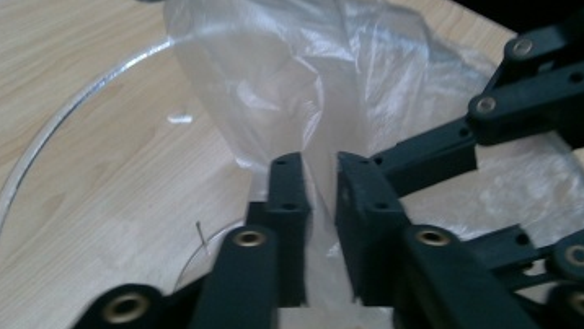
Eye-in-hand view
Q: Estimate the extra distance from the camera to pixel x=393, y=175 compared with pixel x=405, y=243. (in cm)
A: Approx. 3.0 cm.
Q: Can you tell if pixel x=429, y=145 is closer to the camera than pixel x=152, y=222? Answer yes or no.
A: Yes.
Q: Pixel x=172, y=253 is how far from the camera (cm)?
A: Approx. 23.7 cm.
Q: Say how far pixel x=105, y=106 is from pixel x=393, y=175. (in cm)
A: Approx. 27.4 cm.
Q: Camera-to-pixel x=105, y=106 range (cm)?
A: Approx. 29.4 cm.
